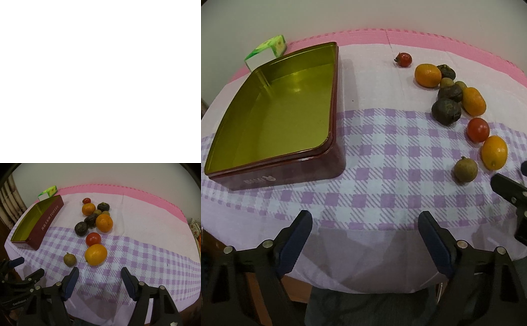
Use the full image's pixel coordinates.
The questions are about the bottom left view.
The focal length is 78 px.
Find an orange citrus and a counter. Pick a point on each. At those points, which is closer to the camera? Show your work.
Orange citrus: pixel (96, 254), depth ≈ 12.9 cm
Counter: pixel (157, 225), depth ≈ 19.3 cm
Depths: 12.9 < 19.3
Answer: orange citrus
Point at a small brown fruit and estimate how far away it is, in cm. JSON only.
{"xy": [70, 259], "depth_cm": 13.3}
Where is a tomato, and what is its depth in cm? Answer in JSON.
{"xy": [93, 239], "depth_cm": 14.7}
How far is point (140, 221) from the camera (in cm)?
19.9
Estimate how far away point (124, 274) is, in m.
0.103
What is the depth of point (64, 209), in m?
0.246
